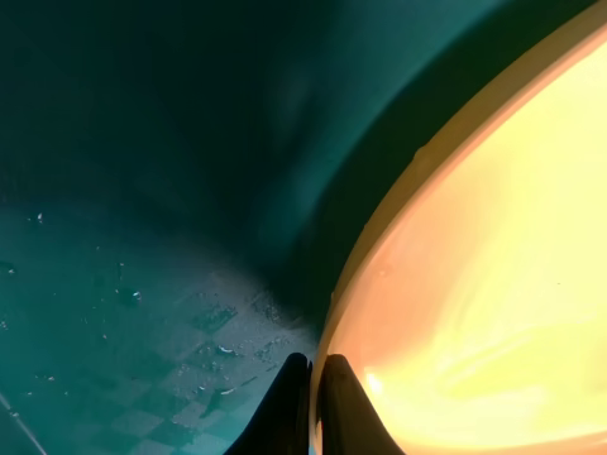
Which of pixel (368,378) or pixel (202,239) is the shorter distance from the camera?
Pixel (202,239)

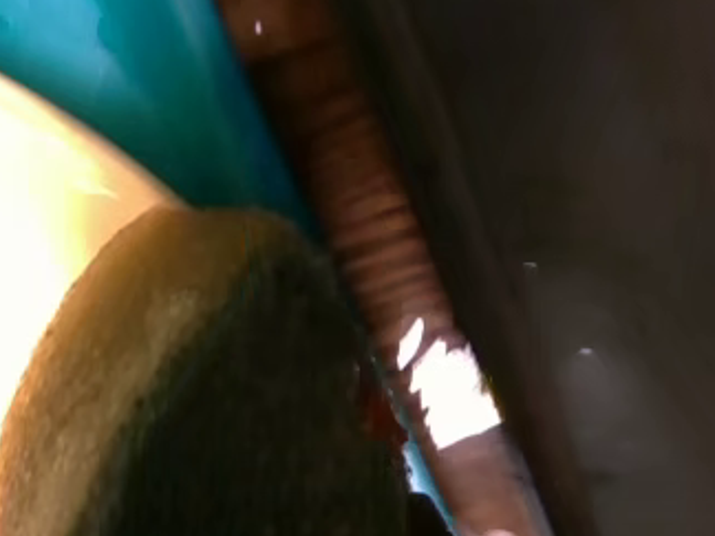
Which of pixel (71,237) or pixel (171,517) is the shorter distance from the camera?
Pixel (171,517)

